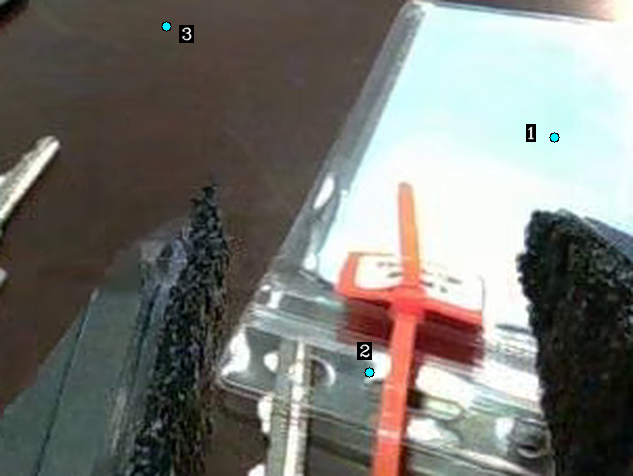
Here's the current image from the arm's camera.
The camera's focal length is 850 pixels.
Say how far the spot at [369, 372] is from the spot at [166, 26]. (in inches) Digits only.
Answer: 4.7
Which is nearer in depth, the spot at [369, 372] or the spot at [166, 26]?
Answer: spot at [369, 372]
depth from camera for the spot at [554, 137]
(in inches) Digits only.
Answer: 6.7
